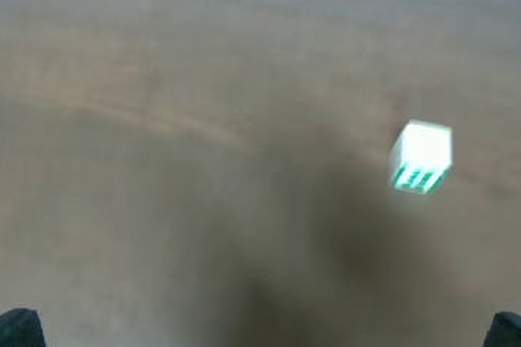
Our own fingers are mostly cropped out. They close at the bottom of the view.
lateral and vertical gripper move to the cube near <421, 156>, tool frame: 4.1 inches to the right, then 2.3 inches down
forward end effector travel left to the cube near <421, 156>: 8.3 inches
